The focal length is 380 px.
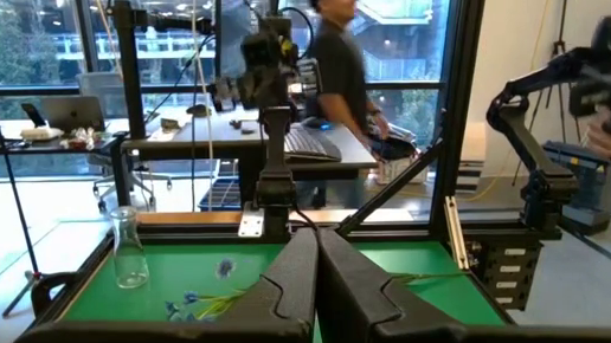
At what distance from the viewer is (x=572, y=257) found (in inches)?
96.02

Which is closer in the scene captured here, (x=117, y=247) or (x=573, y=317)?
(x=117, y=247)

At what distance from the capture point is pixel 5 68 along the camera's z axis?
10.382 feet

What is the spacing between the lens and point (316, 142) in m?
1.306

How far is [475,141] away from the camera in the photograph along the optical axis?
3.202 metres

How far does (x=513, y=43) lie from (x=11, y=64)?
427.8cm

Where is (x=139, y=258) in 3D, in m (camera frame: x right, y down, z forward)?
(-0.299, 0.156, 0.666)

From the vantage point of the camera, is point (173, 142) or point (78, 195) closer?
point (173, 142)

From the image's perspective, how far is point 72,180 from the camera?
333.1 cm

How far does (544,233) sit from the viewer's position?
2.892 feet

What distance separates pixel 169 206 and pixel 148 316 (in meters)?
2.219

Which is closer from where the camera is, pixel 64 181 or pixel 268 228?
pixel 268 228

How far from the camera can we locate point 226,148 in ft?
3.637

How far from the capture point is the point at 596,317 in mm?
1938

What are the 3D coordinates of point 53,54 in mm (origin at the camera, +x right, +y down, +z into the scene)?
(-2186, -1014, 3181)

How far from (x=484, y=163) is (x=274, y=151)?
312.1cm

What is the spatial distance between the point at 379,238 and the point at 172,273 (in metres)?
0.440
